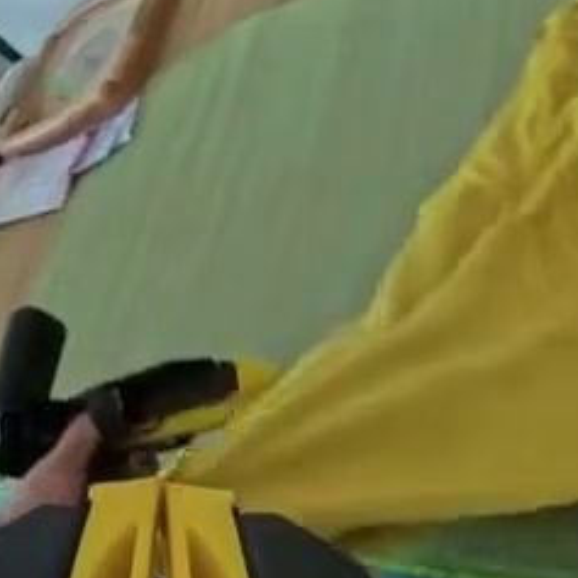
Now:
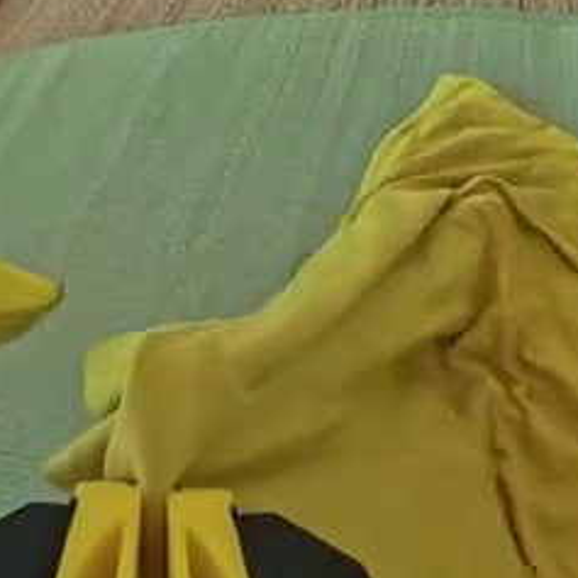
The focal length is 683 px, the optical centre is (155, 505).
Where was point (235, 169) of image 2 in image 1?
[424, 85]
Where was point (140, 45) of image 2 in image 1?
[315, 3]
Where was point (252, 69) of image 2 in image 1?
out of view
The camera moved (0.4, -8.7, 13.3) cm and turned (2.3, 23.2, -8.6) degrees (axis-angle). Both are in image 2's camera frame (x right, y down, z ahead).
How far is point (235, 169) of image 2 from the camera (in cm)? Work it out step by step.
Match in image 1: (424, 85)
Lens distortion: too large to triangulate
Estimated depth: about 58.1 cm
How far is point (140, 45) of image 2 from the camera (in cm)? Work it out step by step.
Match in image 1: (315, 3)
Lens distortion: too large to triangulate
Estimated depth: about 73.2 cm
